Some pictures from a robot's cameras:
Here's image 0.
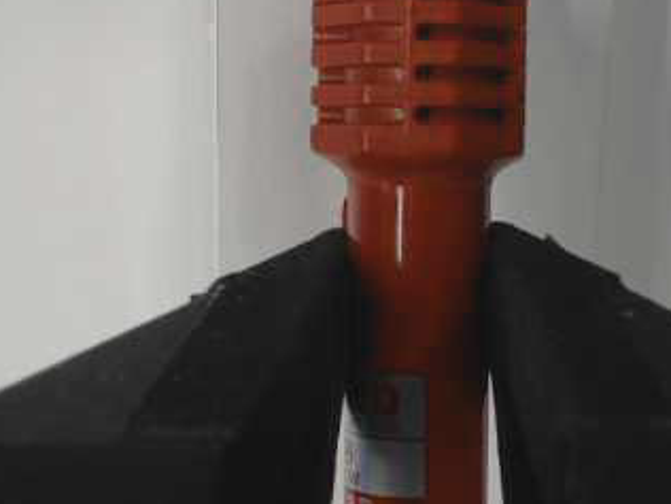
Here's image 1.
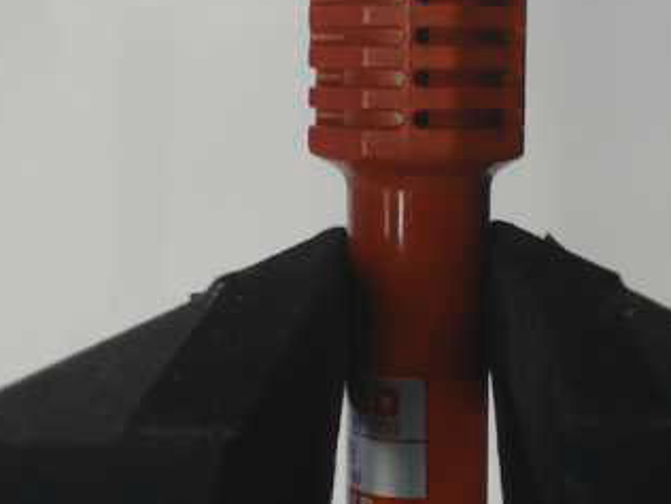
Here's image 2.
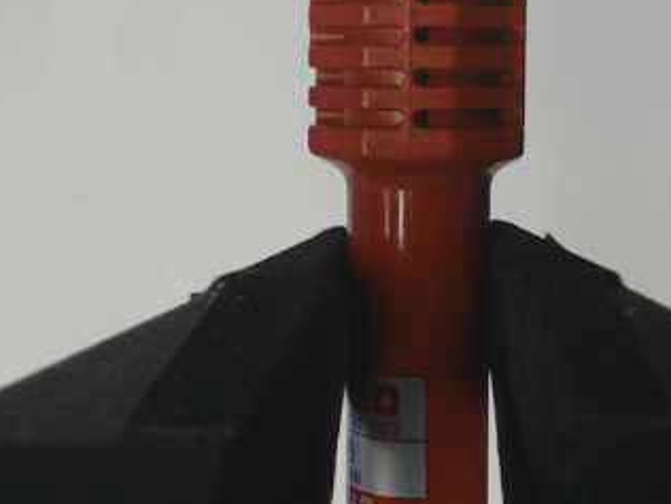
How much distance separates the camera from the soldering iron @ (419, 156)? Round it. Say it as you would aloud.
fifteen centimetres
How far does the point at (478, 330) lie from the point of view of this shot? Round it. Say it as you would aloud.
sixteen centimetres
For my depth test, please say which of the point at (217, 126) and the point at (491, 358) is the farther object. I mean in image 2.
the point at (217, 126)
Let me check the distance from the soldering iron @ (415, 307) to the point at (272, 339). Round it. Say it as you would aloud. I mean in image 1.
five centimetres
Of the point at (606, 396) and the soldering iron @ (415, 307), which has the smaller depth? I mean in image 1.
the point at (606, 396)
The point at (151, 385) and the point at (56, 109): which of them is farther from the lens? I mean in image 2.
the point at (56, 109)
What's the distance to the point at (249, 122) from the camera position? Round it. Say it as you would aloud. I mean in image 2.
thirty centimetres
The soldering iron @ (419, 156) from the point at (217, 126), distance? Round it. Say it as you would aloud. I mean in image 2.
fifteen centimetres
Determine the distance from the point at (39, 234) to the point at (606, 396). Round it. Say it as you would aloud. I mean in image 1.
twenty-two centimetres
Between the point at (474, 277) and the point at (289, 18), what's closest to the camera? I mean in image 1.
the point at (474, 277)
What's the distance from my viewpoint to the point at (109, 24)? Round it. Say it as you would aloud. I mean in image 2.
twenty-nine centimetres
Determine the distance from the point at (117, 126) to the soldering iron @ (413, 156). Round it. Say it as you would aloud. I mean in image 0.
eight centimetres
